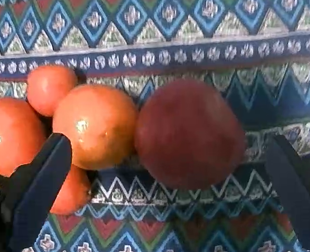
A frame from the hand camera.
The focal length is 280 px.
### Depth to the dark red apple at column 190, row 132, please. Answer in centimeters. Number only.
15.5

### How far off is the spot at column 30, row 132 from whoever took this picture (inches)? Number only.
7.7

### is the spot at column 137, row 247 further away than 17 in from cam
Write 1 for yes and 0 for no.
0

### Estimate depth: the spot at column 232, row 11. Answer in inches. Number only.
8.7

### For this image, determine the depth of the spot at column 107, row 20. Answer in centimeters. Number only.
24.2

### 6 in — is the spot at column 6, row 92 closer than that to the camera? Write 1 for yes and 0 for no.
0

